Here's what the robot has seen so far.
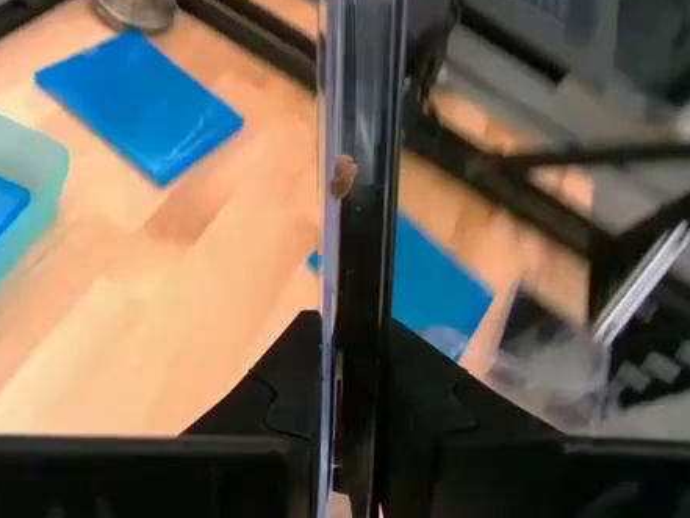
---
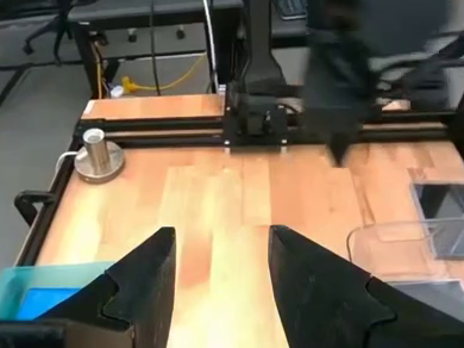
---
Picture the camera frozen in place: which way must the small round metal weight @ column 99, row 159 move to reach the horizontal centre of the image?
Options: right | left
right
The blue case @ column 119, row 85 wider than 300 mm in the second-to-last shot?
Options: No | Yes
No
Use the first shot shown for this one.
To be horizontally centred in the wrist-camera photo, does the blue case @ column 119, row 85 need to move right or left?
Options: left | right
right
